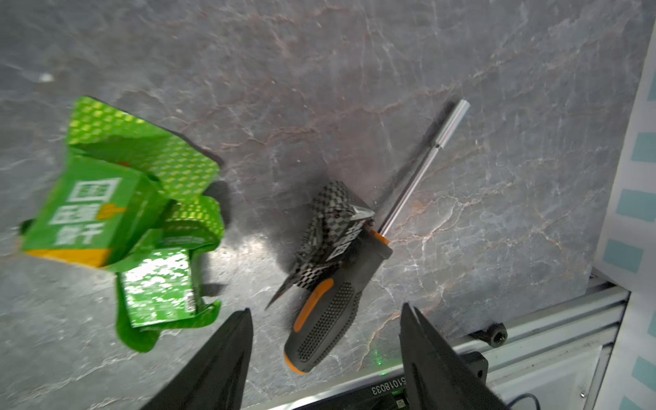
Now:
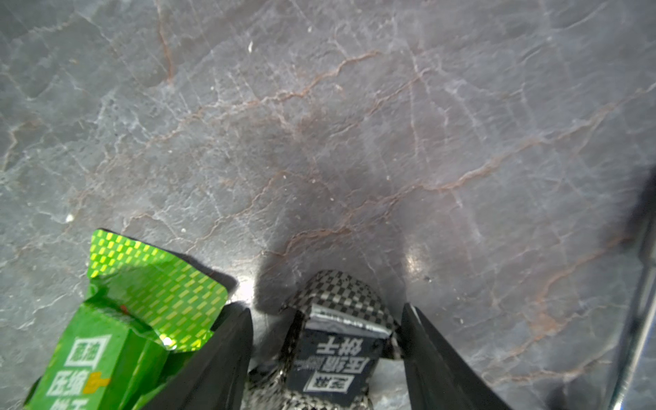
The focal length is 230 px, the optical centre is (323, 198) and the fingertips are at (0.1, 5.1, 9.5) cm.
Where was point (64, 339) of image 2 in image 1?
[63, 182]
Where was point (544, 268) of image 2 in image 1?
[420, 171]
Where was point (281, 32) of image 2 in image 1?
out of view
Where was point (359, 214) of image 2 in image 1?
[322, 120]
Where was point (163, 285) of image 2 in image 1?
[162, 151]
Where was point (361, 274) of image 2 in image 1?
[319, 165]
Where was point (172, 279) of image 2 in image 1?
[170, 148]
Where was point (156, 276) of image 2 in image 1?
[153, 145]
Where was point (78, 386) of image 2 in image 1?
[89, 215]
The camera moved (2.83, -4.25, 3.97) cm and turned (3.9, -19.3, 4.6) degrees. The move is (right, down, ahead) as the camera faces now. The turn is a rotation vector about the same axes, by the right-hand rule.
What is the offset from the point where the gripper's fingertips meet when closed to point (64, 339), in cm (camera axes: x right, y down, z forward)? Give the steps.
Match in image 1: (63, 182)
Lens distortion: small
Corrected for the turn = (63, 182) rotated by (-3.9, 19.3, -4.6) degrees = (195, 213)
Shift in x = 195 - 64 = 131 px
Pixels from centre = 195 - 323 = -128 px
Depth = (focal length * move right - pixels from centre * move ahead) / shift = (230 * 2.83 - (-128) * 3.97) / 131 = (650.9 - (-508.16)) / 131 = 1159.06 / 131 = 8.8 cm
Right of the camera: about -9.9 cm
Down from the camera: about 5.1 cm
Offset = (right, down, depth) - fingertips = (-9.9, 5.1, 8.8) - (0.1, 5.1, 9.5) = (-10.0, 0.0, -0.7) cm
If I closed now, would that point be between the fingertips? no
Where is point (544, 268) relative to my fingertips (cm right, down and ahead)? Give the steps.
Match in image 1: (420, 171)
Lens distortion: small
Corrected for the turn = (420, 171) rotated by (-3.9, 19.3, -4.6) degrees = (527, 169)
Shift in y = 169 - 268 = -99 px
Pixels from centre = 169 - 198 = -29 px
Depth = (focal length * move down - pixels from centre * move ahead) / shift = (230 * (-4.25) - (-29) * 3.97) / (-99) = (-977.5 - (-115.13)) / (-99) = -862.37 / (-99) = 8.7 cm
Right of the camera: about 8.4 cm
Down from the camera: about 2.5 cm
Offset = (right, down, depth) - fingertips = (8.4, 2.5, 8.7) - (0.1, 5.1, 9.5) = (8.3, -2.6, -0.8) cm
If I closed now, would that point be between the fingertips? no
